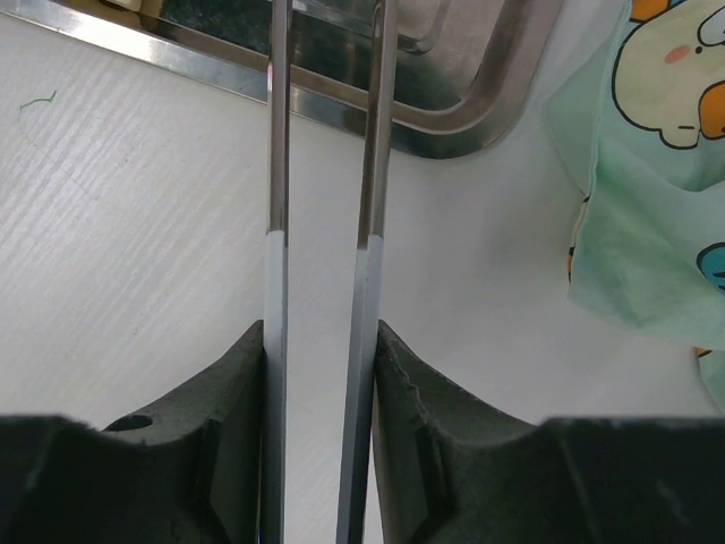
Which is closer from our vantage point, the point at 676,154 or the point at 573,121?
the point at 573,121

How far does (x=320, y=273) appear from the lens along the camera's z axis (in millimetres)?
219

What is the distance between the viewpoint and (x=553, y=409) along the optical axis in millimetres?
244

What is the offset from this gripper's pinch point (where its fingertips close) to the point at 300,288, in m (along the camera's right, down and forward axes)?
(-0.015, -0.010, 0.070)

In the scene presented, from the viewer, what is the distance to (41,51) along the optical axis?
7.46 inches

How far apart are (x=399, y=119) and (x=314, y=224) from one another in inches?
2.23

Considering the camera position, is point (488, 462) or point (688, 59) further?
point (688, 59)

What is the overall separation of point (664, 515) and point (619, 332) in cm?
23.3

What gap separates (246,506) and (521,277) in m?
0.17

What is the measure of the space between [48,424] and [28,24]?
0.22m

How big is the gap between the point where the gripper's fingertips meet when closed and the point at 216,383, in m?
0.06

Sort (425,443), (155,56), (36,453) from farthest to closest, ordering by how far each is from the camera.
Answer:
(155,56), (425,443), (36,453)

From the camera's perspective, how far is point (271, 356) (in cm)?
12.1

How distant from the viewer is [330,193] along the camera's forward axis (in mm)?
213

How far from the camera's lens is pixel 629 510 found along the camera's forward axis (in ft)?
0.10

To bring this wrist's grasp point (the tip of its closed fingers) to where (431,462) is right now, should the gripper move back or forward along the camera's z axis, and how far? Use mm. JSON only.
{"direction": "back", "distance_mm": 88}

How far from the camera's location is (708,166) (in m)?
0.22

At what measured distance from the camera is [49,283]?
206 mm

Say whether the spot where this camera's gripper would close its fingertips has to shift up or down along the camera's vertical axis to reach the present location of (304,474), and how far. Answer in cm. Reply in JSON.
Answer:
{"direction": "down", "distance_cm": 8.1}

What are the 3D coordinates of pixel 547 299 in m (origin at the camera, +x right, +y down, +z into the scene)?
(0.085, 0.013, 0.233)

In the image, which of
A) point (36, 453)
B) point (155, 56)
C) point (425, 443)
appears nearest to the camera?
point (36, 453)

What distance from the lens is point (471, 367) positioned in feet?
0.77

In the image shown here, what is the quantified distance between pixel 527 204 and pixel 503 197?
0.01 meters

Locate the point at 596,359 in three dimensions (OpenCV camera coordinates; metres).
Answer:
(0.111, 0.042, 0.242)

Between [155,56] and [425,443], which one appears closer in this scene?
[425,443]

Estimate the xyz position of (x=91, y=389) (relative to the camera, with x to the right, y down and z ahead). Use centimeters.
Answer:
(-12.5, 5.4, 21.6)

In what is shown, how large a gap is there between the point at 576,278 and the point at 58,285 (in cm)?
21.5
